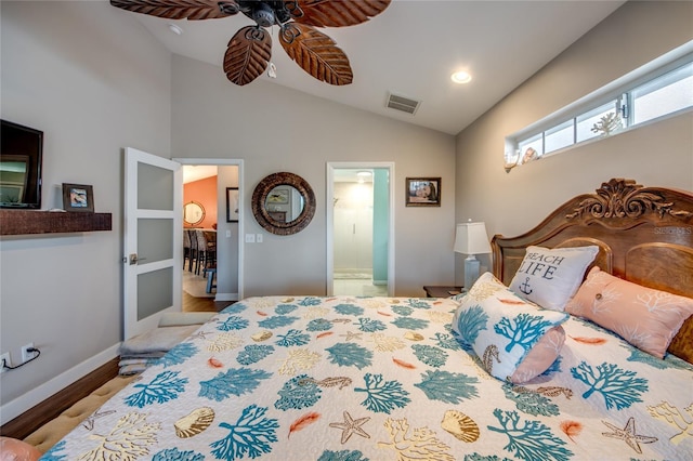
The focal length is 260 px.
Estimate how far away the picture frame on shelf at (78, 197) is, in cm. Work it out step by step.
Edge pixels: (62, 197), (93, 197)
Real size ≈ 24.7 cm
Size in pixels = 93 - 62 = 31 px
Distance = focal length * real size / size in pixels = 260 * 24.7 / 31 = 207.2 cm
